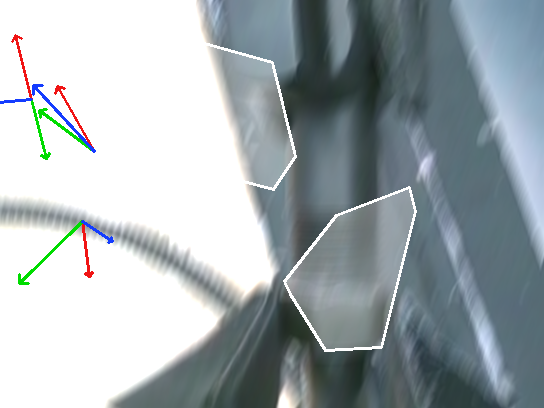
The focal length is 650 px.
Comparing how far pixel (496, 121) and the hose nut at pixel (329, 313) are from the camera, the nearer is the hose nut at pixel (329, 313).
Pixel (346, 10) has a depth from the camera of 0.11 metres.
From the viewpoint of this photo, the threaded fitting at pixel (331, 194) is 0.13 metres away.
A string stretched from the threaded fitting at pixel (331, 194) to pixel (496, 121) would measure 0.28 metres.
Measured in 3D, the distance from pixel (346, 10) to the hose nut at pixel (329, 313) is 0.06 metres.
